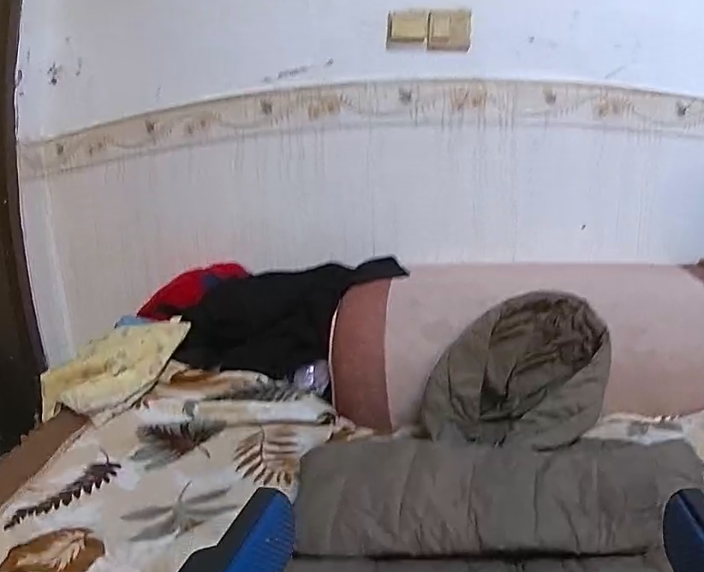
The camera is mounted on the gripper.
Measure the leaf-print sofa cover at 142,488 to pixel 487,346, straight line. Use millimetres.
549 mm
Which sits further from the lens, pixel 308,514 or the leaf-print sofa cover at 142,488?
the leaf-print sofa cover at 142,488
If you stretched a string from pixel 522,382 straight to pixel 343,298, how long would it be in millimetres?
370 mm
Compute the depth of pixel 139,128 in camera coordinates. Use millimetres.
1151 mm
